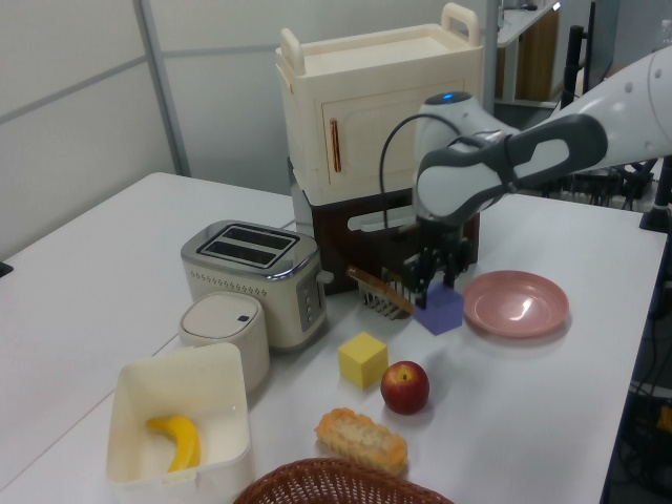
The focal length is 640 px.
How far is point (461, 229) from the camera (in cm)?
99.5
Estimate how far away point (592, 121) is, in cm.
67.6
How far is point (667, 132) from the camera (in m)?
0.647
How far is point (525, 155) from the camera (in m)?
0.726
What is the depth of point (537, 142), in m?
0.713
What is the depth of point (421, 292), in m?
1.052
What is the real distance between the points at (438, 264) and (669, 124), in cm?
44.5
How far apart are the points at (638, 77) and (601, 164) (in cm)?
9.5
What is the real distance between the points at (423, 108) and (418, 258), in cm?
24.1
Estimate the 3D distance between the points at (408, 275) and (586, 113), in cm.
40.9
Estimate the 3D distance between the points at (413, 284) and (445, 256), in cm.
7.1
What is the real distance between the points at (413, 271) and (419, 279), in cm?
5.3
